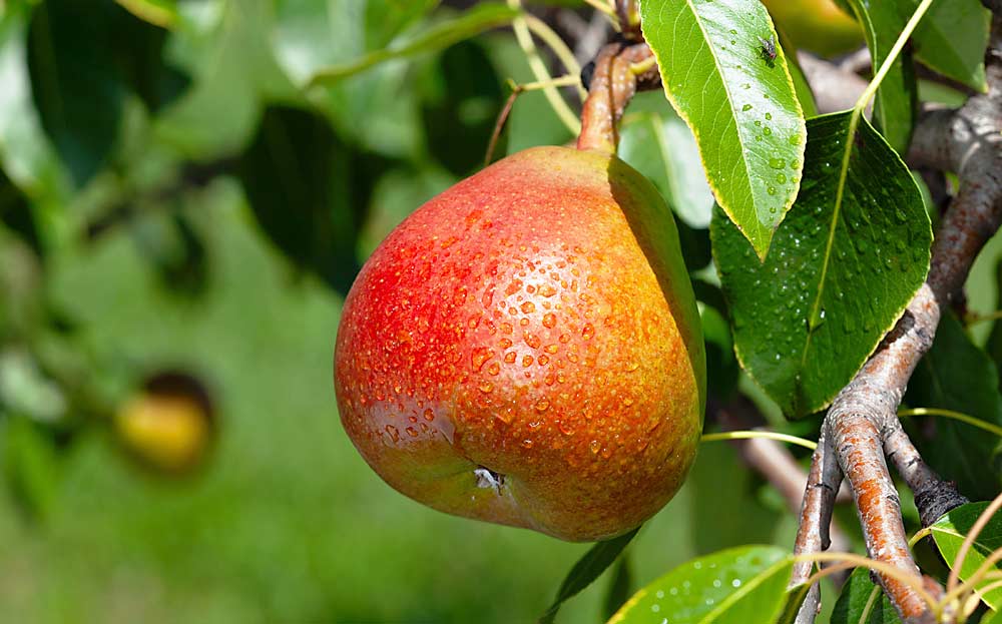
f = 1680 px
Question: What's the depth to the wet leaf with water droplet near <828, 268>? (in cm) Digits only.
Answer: 37.8

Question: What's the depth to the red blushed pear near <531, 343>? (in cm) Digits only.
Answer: 34.2

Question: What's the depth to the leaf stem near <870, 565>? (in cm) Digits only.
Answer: 30.4

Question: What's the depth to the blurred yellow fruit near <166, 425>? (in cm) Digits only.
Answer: 93.8

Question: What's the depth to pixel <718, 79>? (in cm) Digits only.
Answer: 35.2

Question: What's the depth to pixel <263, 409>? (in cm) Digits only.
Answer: 129.9

